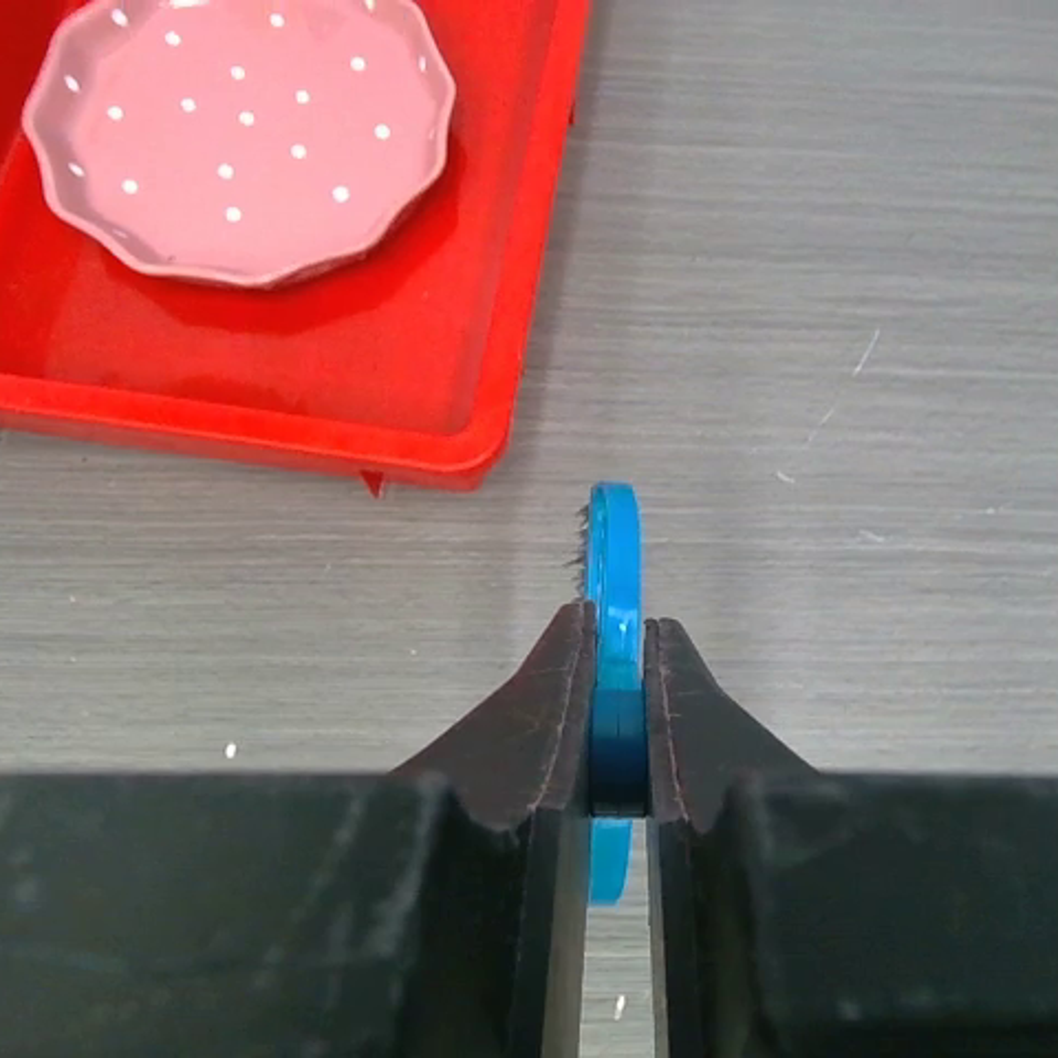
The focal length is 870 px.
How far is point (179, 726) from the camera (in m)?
0.350
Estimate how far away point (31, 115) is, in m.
0.394
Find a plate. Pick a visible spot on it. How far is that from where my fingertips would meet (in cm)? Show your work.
Where the fingertips would meet: at (619, 632), depth ≈ 14.9 cm
Plate: at (232, 142), depth ≈ 41.6 cm
Forward = object depth - fingertip depth = 41.6 - 14.9 = 26.7 cm
Right of the fingertips ≈ -19.4 cm
Down from the fingertips ≈ -20.6 cm
Total distance = √(forward² + right² + down²) = √(26.7² + (-19.4)² + (-20.6)²) = 38.9 cm
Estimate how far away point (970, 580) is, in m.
0.391
